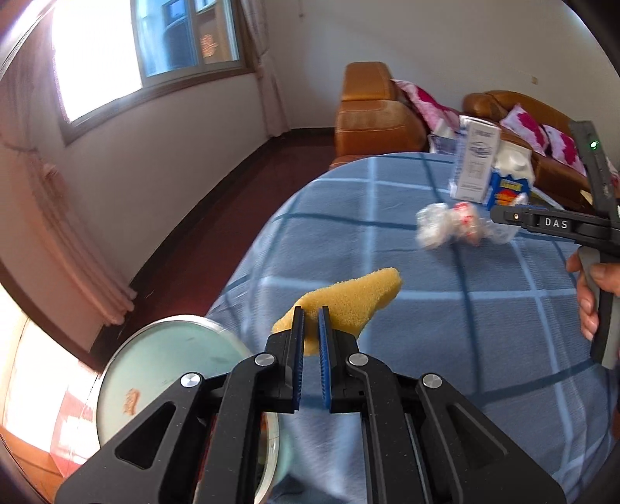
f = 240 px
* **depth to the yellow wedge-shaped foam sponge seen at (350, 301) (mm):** 137
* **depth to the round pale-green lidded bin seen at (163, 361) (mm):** 232
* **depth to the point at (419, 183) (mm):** 359
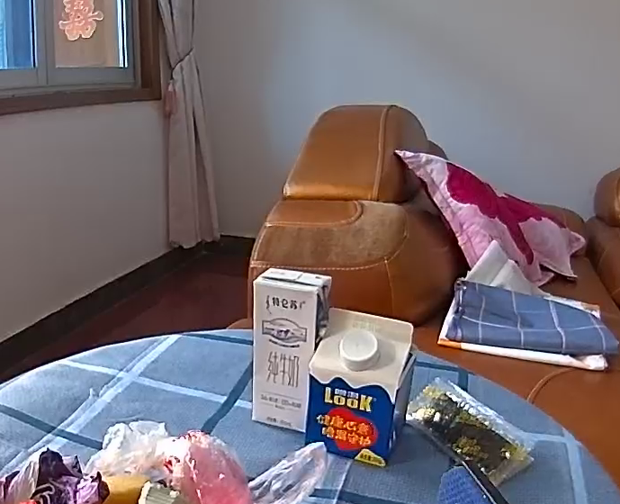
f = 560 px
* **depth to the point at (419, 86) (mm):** 2552
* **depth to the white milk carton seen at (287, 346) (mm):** 451
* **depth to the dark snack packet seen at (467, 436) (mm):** 441
